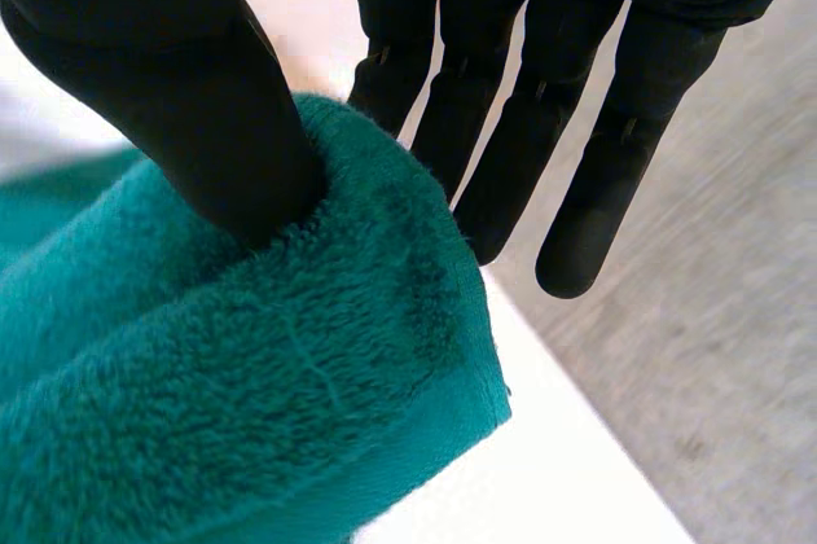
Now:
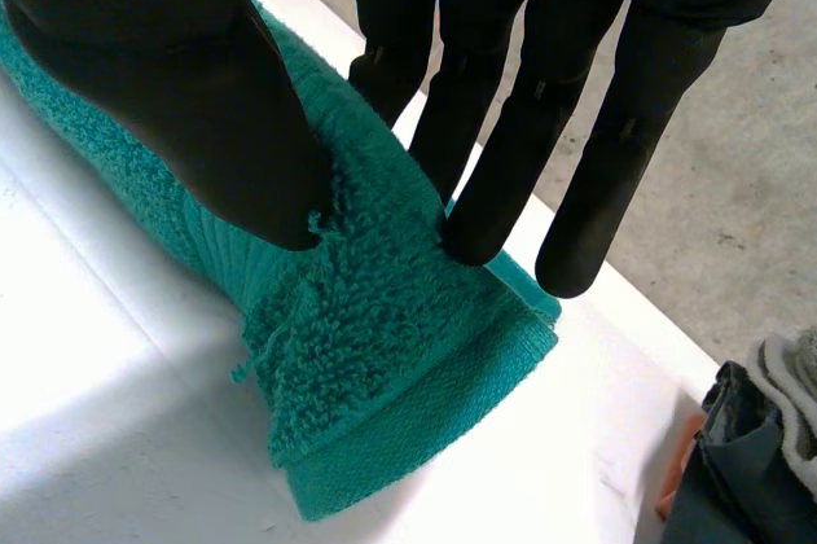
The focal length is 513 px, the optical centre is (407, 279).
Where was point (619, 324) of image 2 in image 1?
out of view
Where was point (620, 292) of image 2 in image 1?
out of view
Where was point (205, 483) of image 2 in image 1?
out of view
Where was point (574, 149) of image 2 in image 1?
[700, 456]
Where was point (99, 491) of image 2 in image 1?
out of view
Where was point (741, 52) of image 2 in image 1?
out of view
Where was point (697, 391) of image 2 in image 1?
out of view
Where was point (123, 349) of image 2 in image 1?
out of view
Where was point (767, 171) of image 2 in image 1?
out of view
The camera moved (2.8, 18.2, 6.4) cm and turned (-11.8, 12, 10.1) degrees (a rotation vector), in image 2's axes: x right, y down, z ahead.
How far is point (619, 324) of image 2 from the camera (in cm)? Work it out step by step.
In image 1: out of view, so can't triangulate
Estimated depth ≈ 47.2 cm
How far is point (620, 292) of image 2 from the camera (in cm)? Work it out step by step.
In image 1: out of view, so can't triangulate
Estimated depth ≈ 55.4 cm
